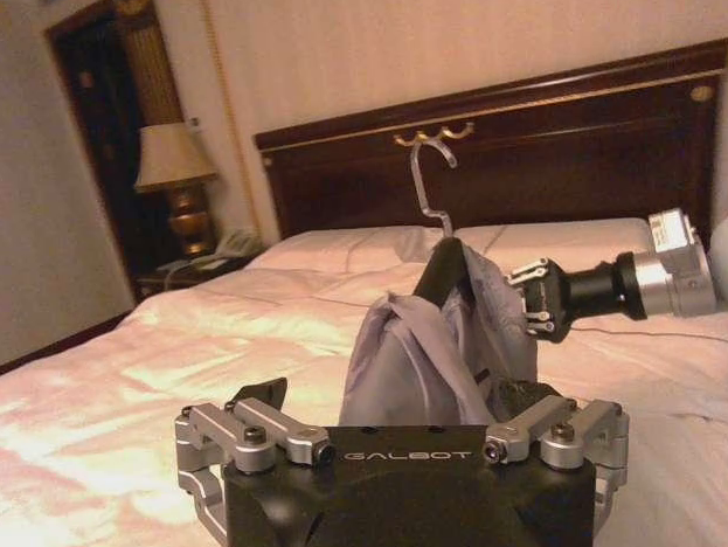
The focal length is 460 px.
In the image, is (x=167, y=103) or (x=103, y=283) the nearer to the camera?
(x=167, y=103)

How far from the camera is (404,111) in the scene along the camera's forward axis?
1.96 metres

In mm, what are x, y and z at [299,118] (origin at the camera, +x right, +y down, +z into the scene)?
(-322, -776, 2317)

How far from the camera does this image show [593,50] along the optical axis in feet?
5.20

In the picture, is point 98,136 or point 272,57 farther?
point 98,136

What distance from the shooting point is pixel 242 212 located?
2.74 m

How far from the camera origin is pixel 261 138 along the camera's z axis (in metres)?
2.38

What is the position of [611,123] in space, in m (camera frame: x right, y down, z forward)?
(0.858, -0.520, 1.581)

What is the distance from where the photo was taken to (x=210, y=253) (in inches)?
106.92

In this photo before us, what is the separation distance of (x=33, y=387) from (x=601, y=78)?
197.9 centimetres

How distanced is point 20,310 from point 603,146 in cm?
357.6

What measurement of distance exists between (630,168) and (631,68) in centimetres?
32.7

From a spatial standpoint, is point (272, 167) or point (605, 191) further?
point (272, 167)

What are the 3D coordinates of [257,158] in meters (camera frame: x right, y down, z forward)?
(-0.586, -0.634, 2.547)

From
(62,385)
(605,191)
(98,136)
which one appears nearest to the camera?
(62,385)

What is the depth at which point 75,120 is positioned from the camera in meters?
3.32

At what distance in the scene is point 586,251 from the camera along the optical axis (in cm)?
135.7

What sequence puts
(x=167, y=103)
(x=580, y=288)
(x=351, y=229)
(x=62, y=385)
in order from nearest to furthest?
(x=580, y=288) → (x=62, y=385) → (x=351, y=229) → (x=167, y=103)

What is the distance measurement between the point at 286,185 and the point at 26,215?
2.02m

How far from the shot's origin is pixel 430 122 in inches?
75.34

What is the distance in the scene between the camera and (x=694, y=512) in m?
0.54

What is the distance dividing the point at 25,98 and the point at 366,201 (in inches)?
102.89

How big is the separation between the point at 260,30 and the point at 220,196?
972 millimetres
